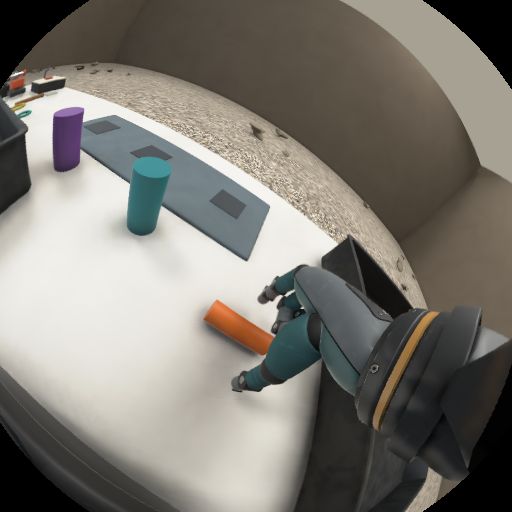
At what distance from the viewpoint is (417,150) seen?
57.21 inches

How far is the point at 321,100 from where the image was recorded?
151.2 centimetres

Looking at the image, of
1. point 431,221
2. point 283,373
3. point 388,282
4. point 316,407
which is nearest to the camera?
point 283,373

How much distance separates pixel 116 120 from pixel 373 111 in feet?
8.17

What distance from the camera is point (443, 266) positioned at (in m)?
1.45

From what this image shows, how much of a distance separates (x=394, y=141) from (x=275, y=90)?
1599mm

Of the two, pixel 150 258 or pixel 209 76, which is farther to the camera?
pixel 209 76

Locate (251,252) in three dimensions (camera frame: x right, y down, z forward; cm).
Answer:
(-0.7, -0.6, 29.7)

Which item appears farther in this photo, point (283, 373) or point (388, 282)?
point (388, 282)

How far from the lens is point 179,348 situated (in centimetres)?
16.0

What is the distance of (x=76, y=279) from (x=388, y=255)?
4.980 ft

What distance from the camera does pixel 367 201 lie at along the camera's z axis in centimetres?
216.8

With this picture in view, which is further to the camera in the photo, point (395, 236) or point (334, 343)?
point (395, 236)

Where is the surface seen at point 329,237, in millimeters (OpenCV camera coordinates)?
(228, -57, 538)

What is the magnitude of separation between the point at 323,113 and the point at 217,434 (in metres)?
2.53

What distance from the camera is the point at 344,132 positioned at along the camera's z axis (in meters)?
1.69

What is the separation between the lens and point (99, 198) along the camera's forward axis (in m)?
0.19

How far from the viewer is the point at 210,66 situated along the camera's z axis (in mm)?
1411

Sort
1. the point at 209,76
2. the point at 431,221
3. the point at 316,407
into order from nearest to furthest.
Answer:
1. the point at 316,407
2. the point at 209,76
3. the point at 431,221

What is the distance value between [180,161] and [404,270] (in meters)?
1.88

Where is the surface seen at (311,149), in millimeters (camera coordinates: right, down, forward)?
(692, -1329, 1959)

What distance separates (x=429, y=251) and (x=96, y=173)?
309.8 cm

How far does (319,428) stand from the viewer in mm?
154
